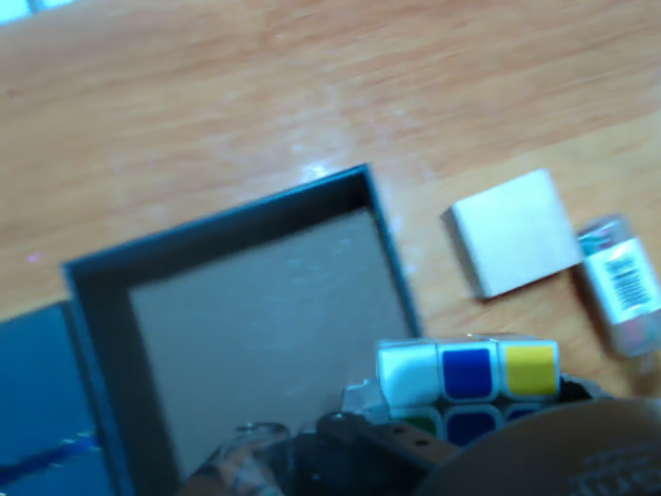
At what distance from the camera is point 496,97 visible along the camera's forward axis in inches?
14.04

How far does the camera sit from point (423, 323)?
349mm

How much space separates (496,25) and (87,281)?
10.35 inches

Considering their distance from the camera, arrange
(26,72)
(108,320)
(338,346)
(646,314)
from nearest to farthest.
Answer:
(646,314) < (108,320) < (338,346) < (26,72)

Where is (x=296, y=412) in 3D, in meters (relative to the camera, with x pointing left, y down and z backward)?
(0.019, 0.091, -0.346)

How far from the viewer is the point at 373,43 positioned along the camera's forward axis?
1.189ft

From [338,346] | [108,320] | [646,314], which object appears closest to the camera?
[646,314]

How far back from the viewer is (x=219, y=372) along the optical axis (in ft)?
1.148

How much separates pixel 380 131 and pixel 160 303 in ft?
0.520

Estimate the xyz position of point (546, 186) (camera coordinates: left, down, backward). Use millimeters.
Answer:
(-105, -30, -301)

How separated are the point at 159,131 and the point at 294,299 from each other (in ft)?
0.408

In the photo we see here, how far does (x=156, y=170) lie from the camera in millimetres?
363

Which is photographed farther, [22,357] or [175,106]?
[175,106]

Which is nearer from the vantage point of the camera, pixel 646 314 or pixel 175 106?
pixel 646 314

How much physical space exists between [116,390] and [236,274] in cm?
9.1

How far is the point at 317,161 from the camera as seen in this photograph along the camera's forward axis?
1.177 feet

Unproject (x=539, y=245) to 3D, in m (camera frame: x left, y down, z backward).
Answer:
(-0.101, -0.001, -0.299)

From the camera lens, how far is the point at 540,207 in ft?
0.987

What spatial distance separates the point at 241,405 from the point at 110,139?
0.169 m

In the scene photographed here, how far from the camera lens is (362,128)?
35.9 cm

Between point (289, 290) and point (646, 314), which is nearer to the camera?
point (646, 314)

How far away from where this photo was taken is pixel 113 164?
364 mm
